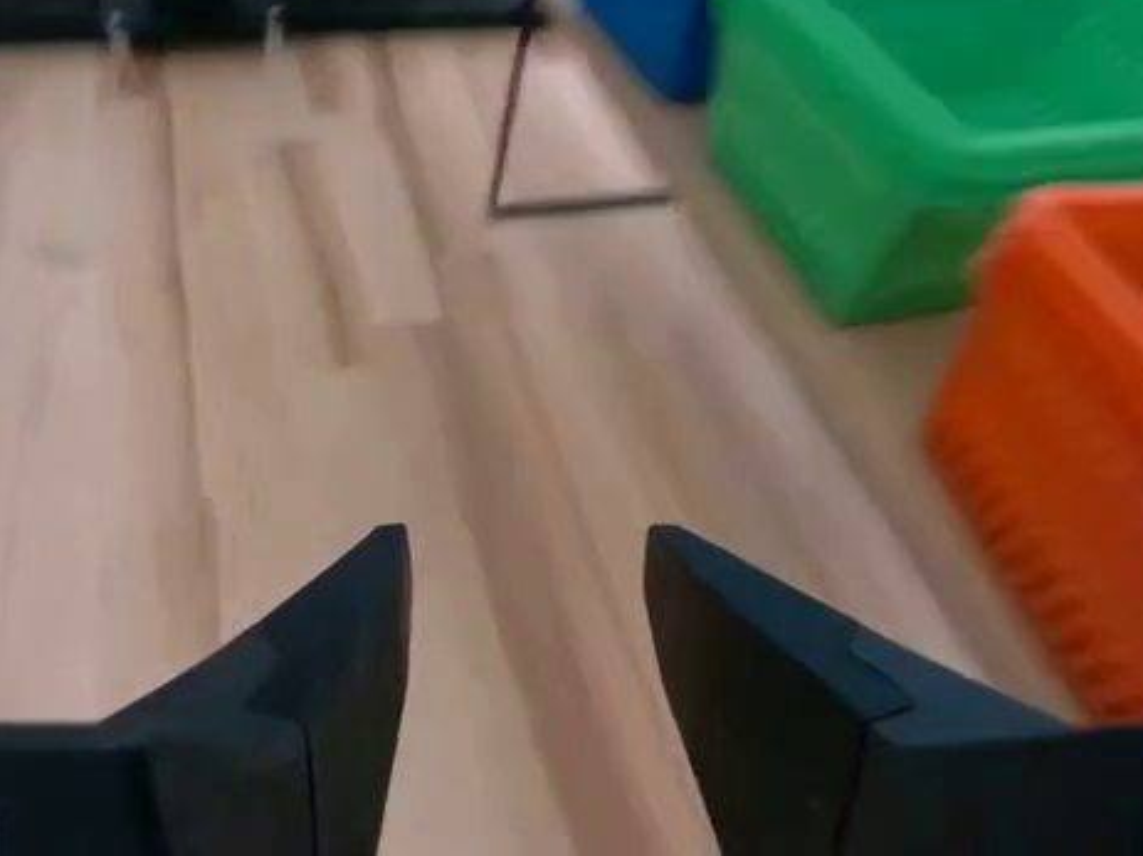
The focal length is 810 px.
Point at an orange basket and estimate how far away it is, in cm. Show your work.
Location: (1092, 437)
Endpoints: (1092, 188), (1092, 711)
Size in pixels = 711 - 188 = 523 px
True size ≈ 11.3 cm
Depth = focal length × true size / size in pixels = 810 × 11.3 / 523 = 17.5 cm
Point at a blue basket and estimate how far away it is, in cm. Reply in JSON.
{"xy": [657, 13], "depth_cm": 29.4}
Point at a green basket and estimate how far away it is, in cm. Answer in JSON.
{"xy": [894, 173], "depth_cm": 19.8}
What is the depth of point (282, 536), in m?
0.342
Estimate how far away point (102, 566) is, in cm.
32.5
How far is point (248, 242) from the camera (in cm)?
45.3
